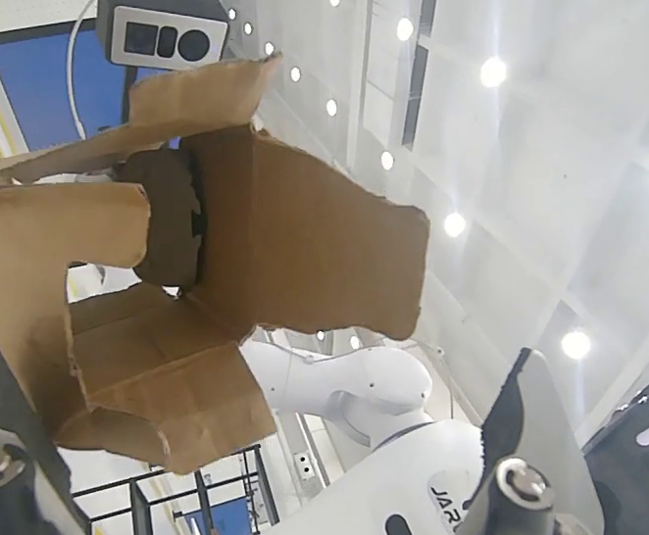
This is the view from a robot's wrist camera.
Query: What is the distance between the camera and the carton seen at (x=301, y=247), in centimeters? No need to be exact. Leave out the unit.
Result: 14
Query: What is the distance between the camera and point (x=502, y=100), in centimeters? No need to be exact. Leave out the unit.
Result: 454
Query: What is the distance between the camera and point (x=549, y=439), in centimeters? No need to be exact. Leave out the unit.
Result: 9
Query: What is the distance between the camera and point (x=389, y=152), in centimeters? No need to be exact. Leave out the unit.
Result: 588
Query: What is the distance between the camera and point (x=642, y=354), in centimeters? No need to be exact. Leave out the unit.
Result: 394
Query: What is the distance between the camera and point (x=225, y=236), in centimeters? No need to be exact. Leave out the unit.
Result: 17
